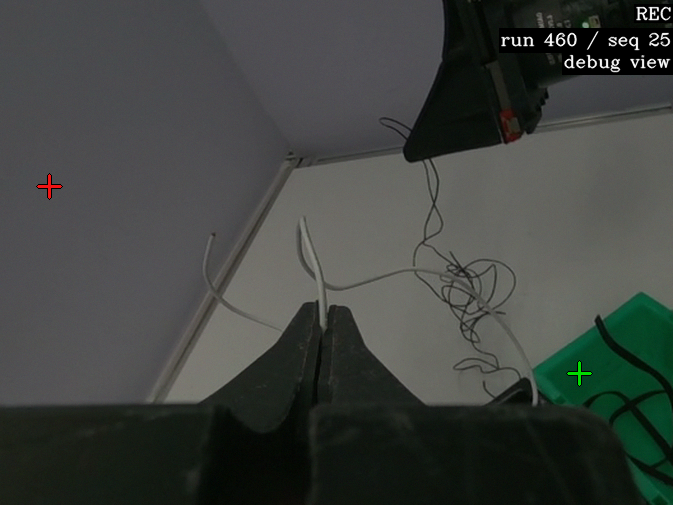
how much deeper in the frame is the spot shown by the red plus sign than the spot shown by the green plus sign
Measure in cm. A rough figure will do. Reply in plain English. Depth difference is 19 centimetres.
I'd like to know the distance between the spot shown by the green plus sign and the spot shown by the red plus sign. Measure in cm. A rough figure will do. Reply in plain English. Around 61 centimetres, point to point.
